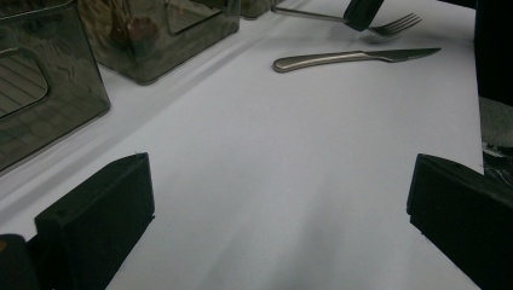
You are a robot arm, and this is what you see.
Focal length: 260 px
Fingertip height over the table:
52 millimeters
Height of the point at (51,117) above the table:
20 millimeters
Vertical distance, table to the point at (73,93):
27 millimeters
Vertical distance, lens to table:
140 millimeters
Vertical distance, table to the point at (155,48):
28 millimeters
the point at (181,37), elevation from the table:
27 millimeters
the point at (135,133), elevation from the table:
0 millimeters
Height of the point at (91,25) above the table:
40 millimeters
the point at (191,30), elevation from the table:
28 millimeters
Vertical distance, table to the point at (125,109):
0 millimeters
